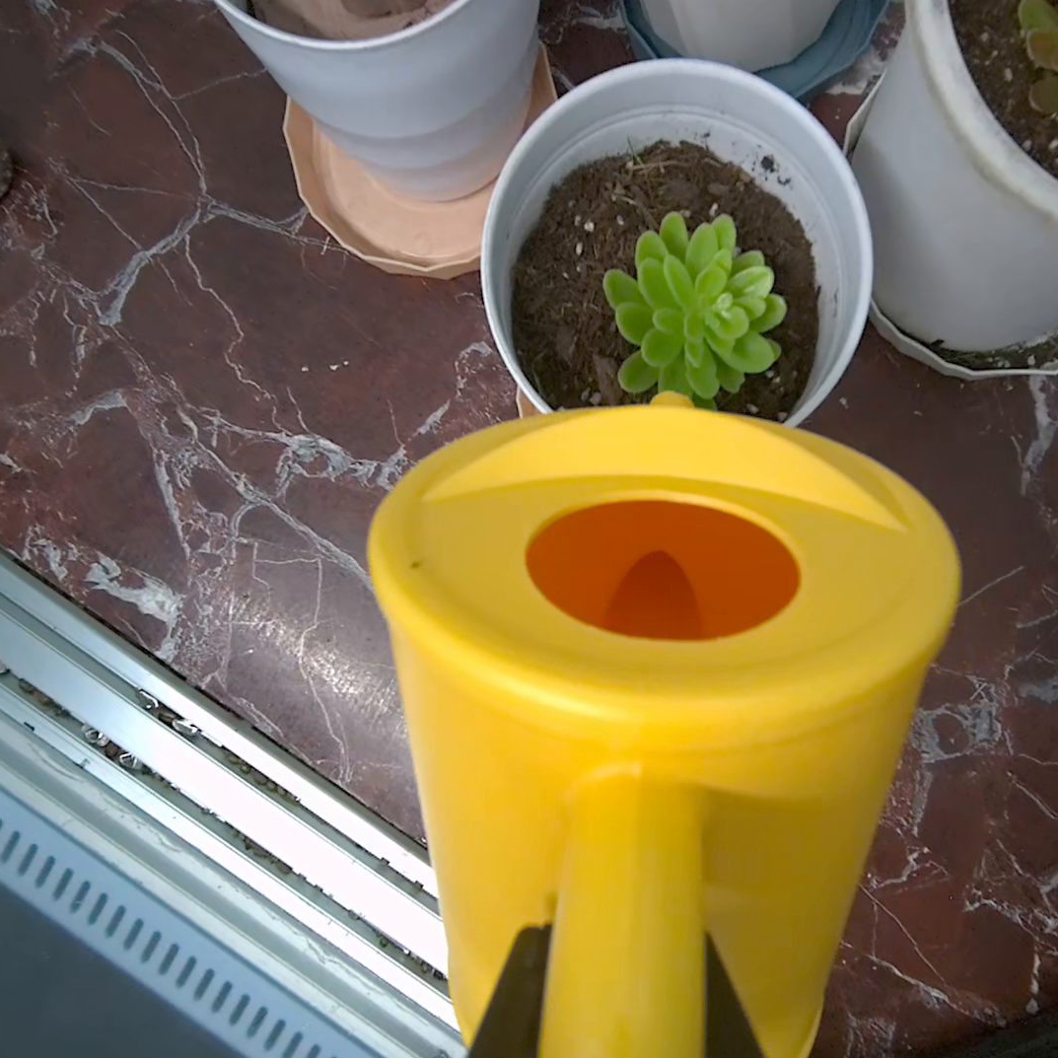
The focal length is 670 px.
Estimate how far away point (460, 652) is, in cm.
7.9
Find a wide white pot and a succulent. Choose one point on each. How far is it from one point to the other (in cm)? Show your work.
Wide white pot: at (643, 105), depth ≈ 23.6 cm
Succulent: at (702, 306), depth ≈ 22.5 cm
Gap across the image ≈ 7.4 cm
Depth gap = 23.6 - 22.5 = 1.1 cm
Straight-line distance = √(gap across the image² + depth gap²) = √(7.4² + 1.1²) = 7.5 cm
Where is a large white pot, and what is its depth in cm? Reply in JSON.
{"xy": [419, 96], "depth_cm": 24.9}
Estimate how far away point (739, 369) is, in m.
0.231
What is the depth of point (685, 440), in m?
0.124
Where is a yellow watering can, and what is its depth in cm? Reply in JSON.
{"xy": [636, 757], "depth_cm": 7.6}
